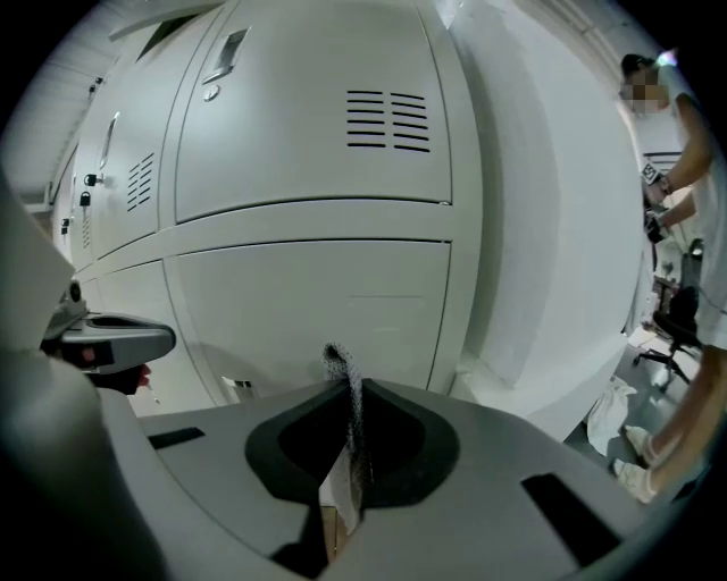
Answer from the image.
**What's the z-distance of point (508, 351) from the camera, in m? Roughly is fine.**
0.13 meters

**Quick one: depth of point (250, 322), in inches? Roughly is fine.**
6 inches

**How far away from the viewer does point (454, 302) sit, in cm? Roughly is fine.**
14 centimeters

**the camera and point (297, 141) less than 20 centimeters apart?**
yes

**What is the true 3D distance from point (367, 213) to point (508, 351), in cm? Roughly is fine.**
18 centimeters

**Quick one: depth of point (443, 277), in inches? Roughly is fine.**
5 inches

